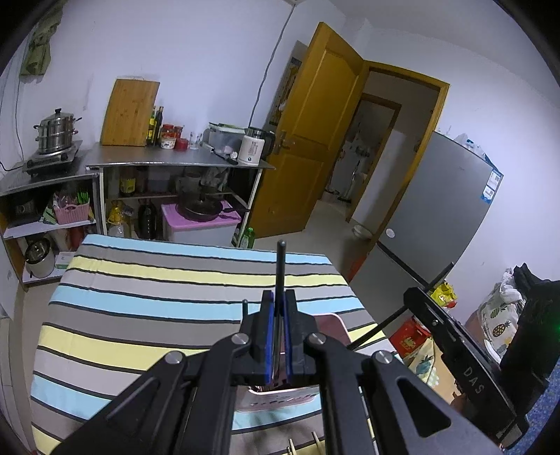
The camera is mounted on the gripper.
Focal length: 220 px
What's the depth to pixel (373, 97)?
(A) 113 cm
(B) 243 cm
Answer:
B
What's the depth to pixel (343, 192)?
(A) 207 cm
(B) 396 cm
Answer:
B
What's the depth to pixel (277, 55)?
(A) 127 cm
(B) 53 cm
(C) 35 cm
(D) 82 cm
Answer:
A
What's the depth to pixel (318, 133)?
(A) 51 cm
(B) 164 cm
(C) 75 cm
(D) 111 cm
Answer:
B
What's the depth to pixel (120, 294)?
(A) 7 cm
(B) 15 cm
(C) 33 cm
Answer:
C
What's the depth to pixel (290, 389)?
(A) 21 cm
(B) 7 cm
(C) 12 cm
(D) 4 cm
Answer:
A
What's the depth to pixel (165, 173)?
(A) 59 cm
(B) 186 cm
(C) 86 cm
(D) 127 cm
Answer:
D
